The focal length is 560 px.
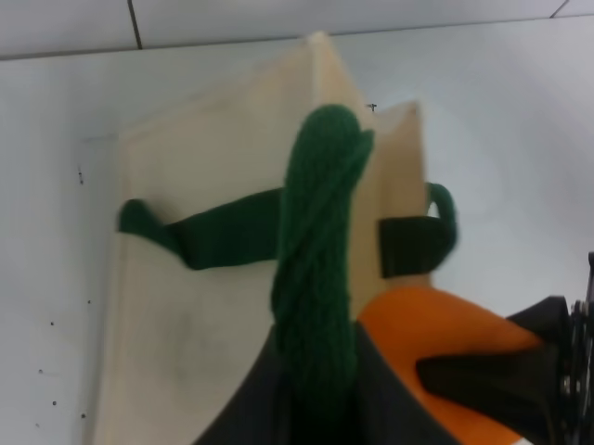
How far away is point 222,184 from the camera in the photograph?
44.0 cm

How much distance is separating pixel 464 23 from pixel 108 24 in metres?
0.321

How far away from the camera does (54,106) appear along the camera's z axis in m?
0.462

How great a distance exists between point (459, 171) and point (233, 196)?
0.697ft

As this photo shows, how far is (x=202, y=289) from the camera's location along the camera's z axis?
42.6cm

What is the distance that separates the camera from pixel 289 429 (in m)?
0.082

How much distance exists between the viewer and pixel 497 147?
0.521 metres

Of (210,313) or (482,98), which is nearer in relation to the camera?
(210,313)

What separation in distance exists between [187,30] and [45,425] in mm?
330

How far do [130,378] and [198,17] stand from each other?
29.0 cm

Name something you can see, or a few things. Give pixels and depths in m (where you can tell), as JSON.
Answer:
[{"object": "handle", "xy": [320, 232]}, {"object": "bag", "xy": [186, 306], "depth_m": 0.427}]

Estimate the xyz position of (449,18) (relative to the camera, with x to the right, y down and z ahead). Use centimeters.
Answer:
(13.6, -19.3, 52.5)

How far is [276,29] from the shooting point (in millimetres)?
493

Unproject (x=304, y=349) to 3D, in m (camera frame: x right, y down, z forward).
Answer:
(0.000, 0.020, 0.092)

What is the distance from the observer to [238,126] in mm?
457

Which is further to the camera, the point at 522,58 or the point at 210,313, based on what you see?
the point at 522,58

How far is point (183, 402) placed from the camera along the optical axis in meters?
0.416
